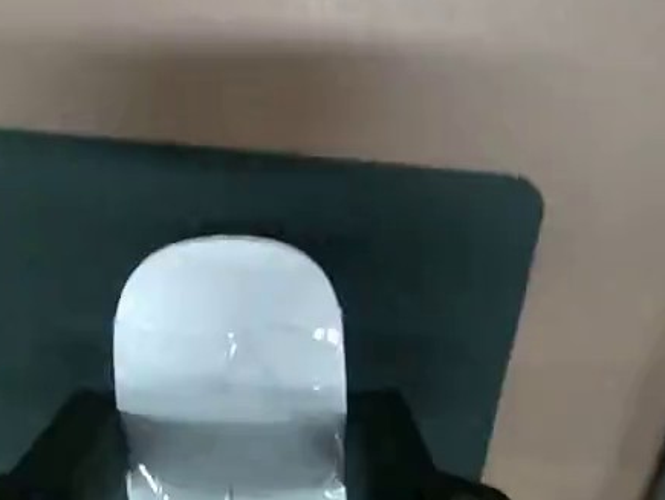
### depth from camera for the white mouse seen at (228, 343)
Maybe 130 mm.

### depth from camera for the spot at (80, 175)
Maybe 164 mm.

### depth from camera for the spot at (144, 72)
Maybe 156 mm.

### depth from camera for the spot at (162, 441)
Maybe 134 mm.

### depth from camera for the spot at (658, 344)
Maybe 192 mm.

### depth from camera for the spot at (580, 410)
Maybe 199 mm.

